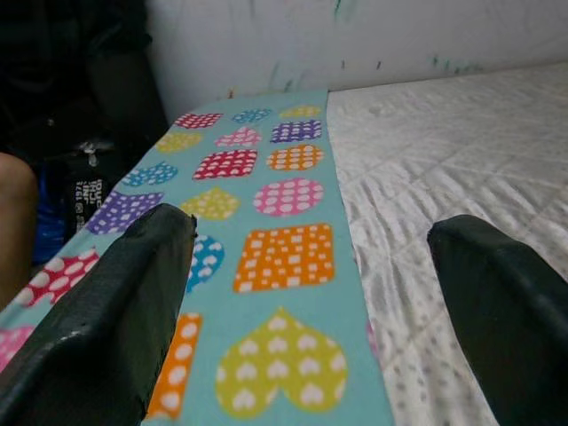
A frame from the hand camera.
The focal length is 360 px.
Measured in 3D, the distance from the spot at x=54, y=294 to the spot at x=134, y=50 is 791 mm.
Relative to the camera, the spot at x=81, y=252 is deeper than the spot at x=54, y=294 by 85 mm.
Comparing the spot at x=212, y=210 and the spot at x=134, y=50, the more distant object is the spot at x=134, y=50.
Of the spot at x=470, y=80 and the spot at x=196, y=187, the one in front from the camera's view is the spot at x=196, y=187.
Judging by eye, the spot at x=531, y=79 is 1078 mm from the camera.
Straight-line distance, the spot at x=212, y=210 to the spot at x=531, y=79: 1044 mm.
